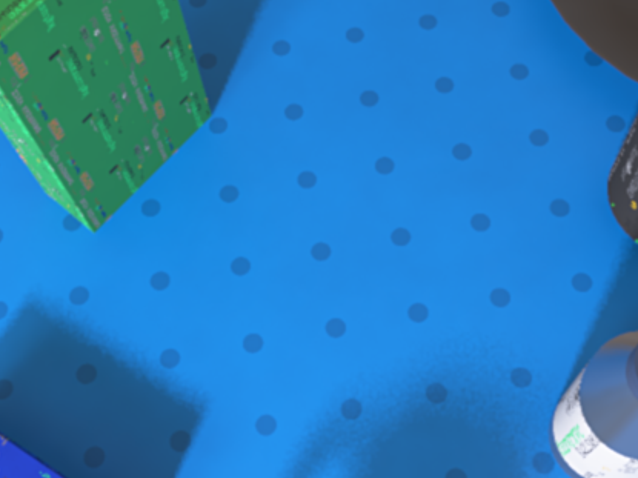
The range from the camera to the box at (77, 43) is 16.3 inches.
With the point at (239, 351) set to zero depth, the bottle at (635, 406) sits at -4.9 inches.
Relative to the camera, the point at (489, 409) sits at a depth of 18.9 inches.
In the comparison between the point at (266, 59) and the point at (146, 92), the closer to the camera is the point at (146, 92).
